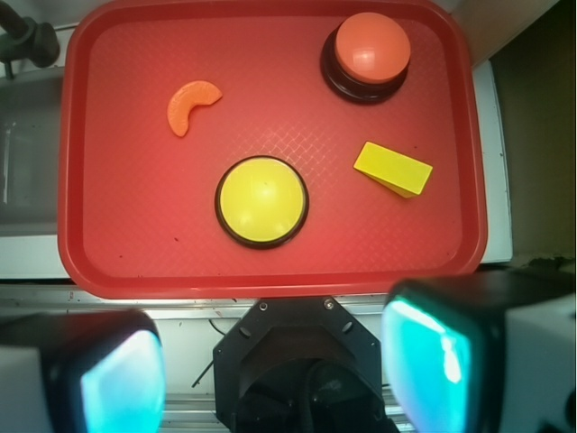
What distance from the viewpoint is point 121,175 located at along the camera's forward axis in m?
0.29

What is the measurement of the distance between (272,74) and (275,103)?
31mm

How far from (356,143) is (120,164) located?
0.775 feet

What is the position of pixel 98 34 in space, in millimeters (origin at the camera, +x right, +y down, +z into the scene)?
(-187, -198, 296)

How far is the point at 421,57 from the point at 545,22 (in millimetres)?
118

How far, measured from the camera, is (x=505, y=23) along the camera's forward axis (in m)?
0.24

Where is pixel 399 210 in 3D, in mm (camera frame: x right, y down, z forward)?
(124, -10, 292)

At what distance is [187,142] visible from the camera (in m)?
0.29

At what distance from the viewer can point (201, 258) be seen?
287 mm

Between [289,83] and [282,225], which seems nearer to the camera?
[282,225]

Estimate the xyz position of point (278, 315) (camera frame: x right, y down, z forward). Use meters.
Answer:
(0.004, 0.086, 0.269)

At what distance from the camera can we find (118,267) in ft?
0.94

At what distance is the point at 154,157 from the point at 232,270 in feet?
0.44

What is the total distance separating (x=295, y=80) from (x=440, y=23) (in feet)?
0.56

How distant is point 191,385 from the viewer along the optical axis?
0.28 metres

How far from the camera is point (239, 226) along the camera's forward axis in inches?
10.18

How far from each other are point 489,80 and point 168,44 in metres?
0.35

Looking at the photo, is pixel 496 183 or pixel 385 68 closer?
pixel 385 68

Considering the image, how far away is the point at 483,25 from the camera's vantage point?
0.868ft

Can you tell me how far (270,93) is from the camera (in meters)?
0.30
